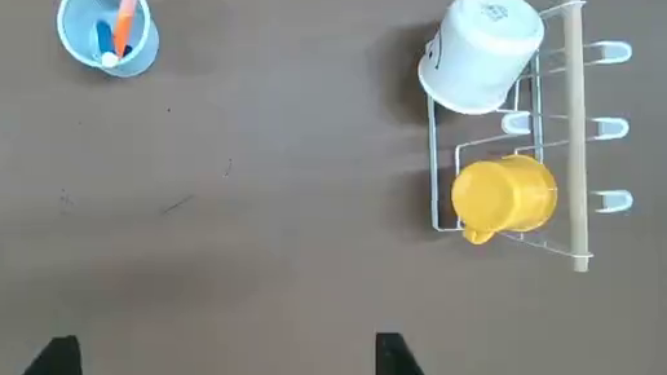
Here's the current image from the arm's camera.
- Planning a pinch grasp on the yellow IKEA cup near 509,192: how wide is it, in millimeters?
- 66 millimeters
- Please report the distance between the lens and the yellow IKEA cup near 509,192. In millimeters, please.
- 438 millimeters
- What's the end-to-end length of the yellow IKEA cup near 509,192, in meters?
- 0.101 meters
